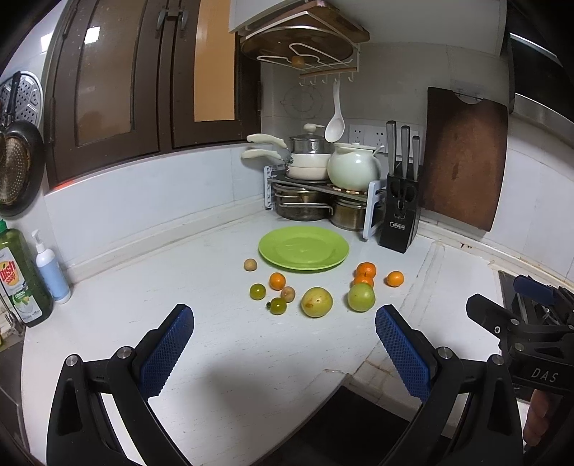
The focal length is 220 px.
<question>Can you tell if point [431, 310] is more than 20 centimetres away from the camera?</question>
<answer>Yes</answer>
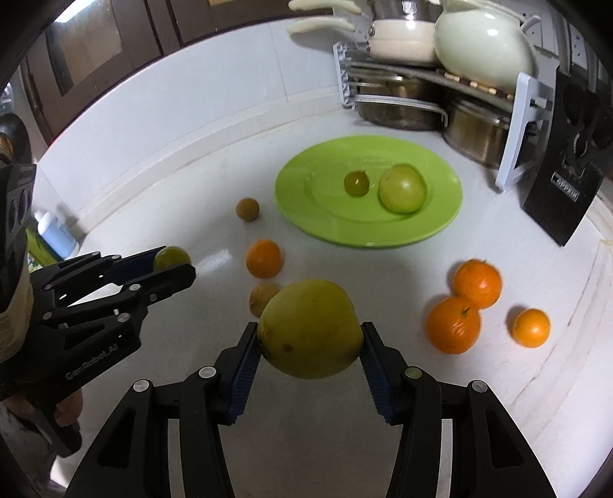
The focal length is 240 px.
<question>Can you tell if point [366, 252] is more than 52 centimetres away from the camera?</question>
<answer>No</answer>
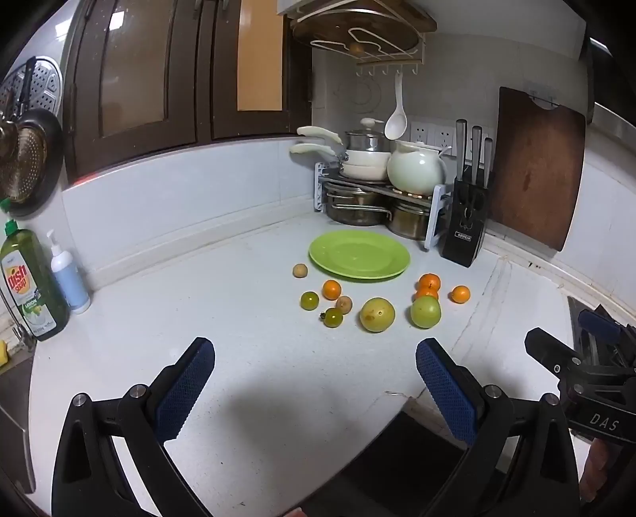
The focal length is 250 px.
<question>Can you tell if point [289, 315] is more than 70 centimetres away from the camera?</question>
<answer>No</answer>
